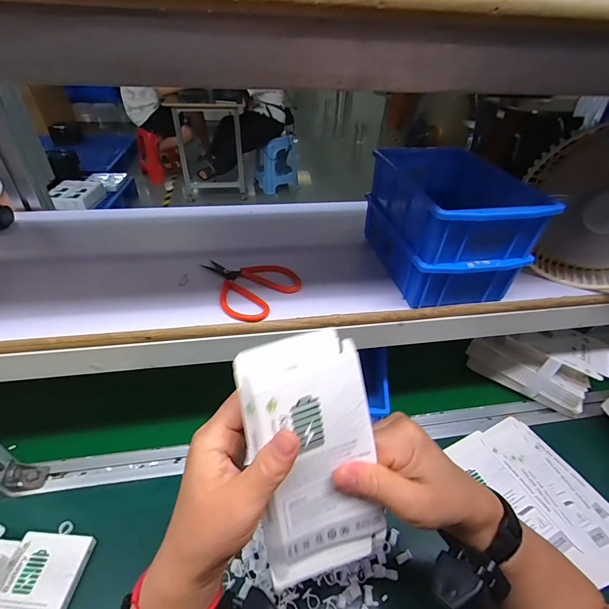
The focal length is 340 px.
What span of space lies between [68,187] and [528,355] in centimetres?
267.3

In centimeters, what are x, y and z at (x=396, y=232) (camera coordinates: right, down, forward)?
(10.9, -8.5, 40.5)

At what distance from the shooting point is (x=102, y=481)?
17.64 inches

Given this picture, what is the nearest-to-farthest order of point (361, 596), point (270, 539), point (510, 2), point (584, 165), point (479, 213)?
point (510, 2) < point (270, 539) < point (479, 213) < point (361, 596) < point (584, 165)

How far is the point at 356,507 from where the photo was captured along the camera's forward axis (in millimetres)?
242

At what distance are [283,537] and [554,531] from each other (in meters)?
0.376

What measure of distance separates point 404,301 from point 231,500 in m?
0.288

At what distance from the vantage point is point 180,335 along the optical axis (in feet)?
1.165

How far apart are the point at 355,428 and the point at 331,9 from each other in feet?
0.808

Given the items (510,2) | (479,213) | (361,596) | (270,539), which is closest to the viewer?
(510,2)

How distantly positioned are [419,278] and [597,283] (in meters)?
0.257

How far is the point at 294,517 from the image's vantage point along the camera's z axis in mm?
228

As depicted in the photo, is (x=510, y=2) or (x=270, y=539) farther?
(x=270, y=539)

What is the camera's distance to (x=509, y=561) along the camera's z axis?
0.265m

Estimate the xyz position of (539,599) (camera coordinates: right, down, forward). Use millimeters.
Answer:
(185, 232, 268)

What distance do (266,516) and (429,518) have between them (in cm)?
10.9

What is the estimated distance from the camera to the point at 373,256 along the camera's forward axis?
480mm

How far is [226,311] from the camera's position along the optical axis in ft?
1.225

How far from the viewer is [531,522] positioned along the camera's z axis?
0.414 metres

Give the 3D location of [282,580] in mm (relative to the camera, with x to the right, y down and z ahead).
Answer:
(-16, 193, 238)

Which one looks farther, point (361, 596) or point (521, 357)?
point (521, 357)

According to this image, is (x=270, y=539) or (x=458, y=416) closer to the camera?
(x=270, y=539)

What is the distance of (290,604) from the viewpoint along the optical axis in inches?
14.00
